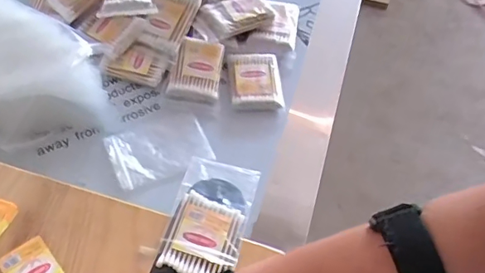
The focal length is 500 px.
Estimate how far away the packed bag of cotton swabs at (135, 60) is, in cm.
57.5
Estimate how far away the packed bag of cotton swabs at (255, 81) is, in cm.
58.1
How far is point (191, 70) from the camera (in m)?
0.568
